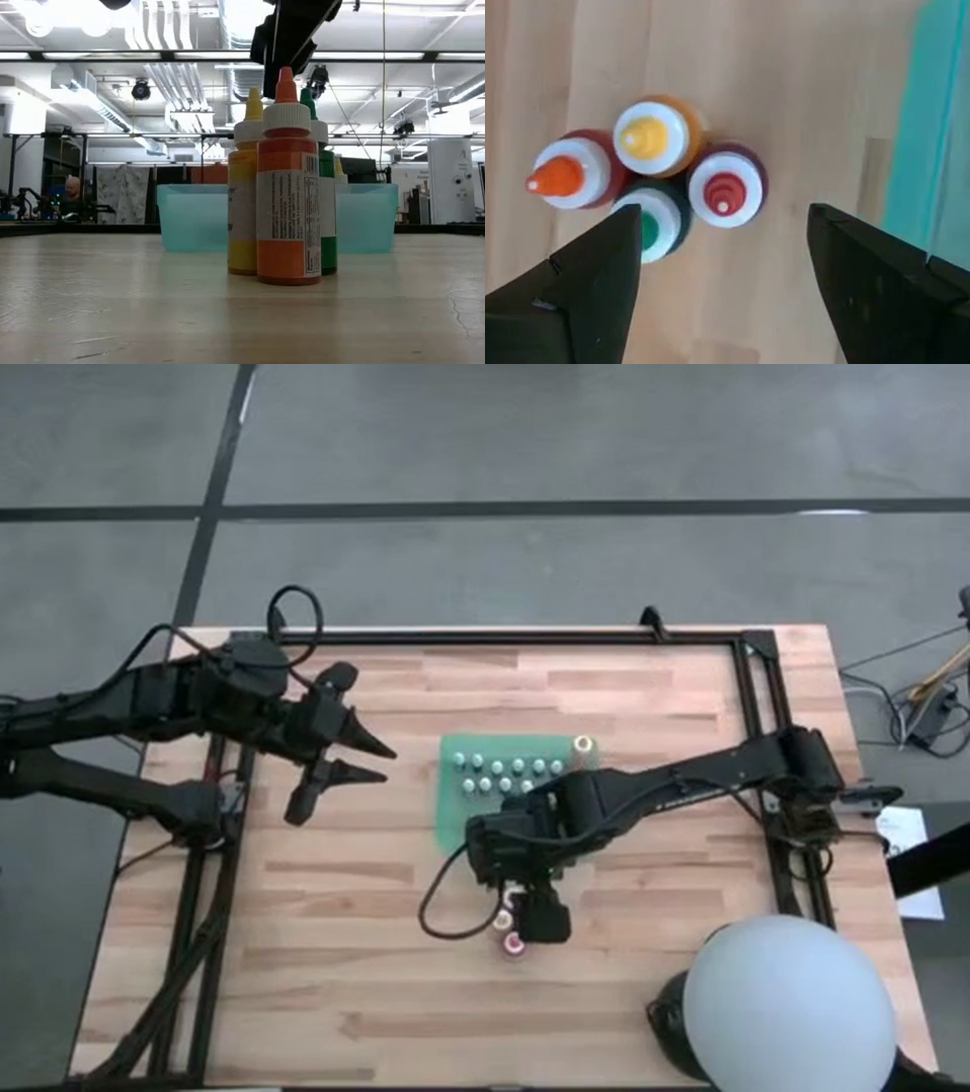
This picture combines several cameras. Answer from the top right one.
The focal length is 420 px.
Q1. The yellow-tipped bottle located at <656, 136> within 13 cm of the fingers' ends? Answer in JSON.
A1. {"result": true}

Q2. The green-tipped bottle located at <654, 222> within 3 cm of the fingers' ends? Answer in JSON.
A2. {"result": false}

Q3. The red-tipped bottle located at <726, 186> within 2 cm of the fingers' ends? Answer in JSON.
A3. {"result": false}

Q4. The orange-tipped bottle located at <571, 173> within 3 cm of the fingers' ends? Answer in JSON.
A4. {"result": false}

